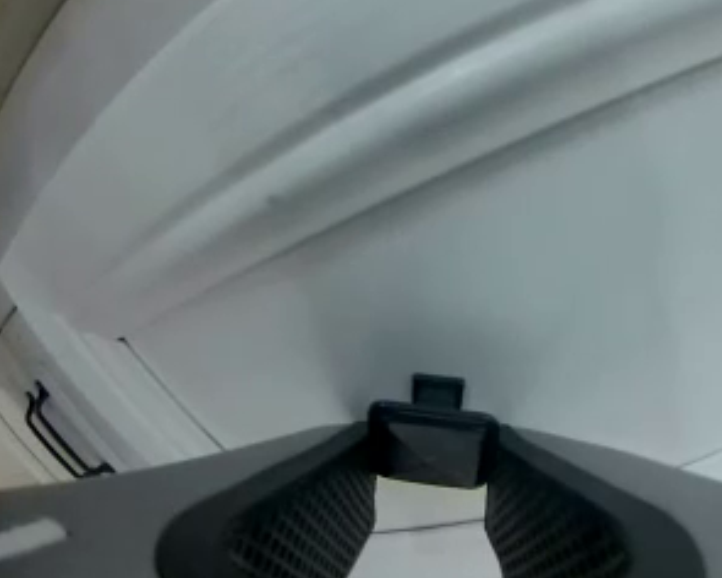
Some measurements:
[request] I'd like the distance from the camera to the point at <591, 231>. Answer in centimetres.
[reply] 7.9 centimeters
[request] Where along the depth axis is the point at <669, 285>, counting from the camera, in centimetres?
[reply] 7.9 centimeters
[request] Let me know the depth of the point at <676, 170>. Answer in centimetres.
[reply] 6.5 centimeters
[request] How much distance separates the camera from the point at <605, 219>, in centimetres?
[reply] 7.7 centimeters
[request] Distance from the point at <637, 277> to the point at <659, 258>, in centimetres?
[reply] 0.8 centimeters
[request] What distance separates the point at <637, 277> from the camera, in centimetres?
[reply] 8.1 centimeters
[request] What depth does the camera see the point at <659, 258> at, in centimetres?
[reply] 7.7 centimeters
